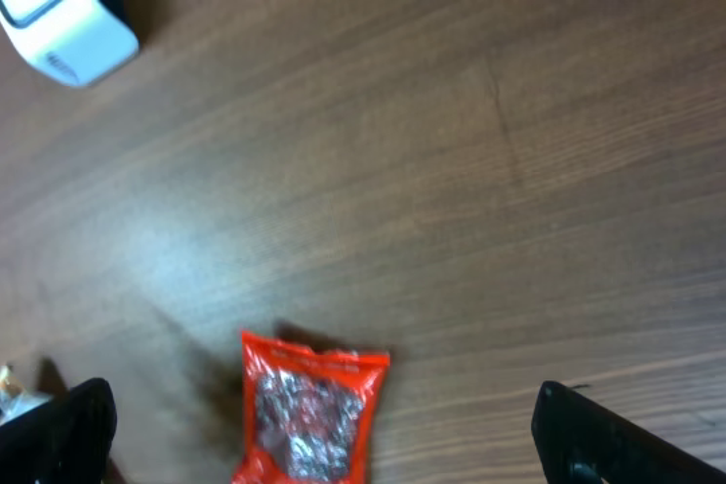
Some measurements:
To drag the white scanner away from the centre of the photo, which way should it be pulled, left or right? left
Were the white scanner swapped with the packet at (311, 390), would the white scanner move toward the left side of the frame? no
